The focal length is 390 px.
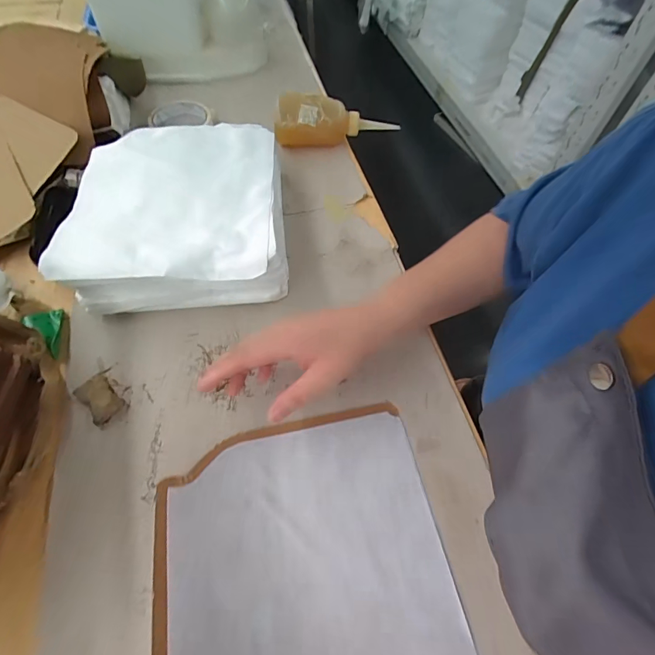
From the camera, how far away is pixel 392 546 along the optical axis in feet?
1.009

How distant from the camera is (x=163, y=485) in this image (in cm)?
31.4

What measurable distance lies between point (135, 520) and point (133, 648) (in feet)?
0.277

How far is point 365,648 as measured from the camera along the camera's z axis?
0.274m

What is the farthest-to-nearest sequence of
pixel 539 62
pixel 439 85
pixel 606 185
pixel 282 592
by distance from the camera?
pixel 439 85 → pixel 539 62 → pixel 282 592 → pixel 606 185

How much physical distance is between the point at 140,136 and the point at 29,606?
47.4cm

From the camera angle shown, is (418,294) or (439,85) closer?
(418,294)

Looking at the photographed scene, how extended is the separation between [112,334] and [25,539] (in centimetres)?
18.8

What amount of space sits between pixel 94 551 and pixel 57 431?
0.107 metres

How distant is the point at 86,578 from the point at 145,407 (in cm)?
13.7

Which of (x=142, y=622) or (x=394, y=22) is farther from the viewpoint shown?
(x=394, y=22)

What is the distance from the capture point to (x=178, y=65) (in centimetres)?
65.2

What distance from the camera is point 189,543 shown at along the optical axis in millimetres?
286

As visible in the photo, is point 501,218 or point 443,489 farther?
point 501,218

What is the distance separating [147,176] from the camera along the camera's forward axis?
0.435 m

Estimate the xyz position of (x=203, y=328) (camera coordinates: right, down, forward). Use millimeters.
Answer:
(-131, 2, 414)

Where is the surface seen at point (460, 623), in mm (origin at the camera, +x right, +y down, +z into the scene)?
(98, 217, 288)

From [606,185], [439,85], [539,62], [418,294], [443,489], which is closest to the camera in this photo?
[606,185]

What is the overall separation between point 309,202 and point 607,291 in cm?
37.9

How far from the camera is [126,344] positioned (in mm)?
403

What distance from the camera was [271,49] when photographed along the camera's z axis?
0.685m

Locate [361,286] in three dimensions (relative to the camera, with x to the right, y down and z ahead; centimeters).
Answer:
(4.1, -4.8, 46.4)

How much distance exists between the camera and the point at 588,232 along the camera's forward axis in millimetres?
247
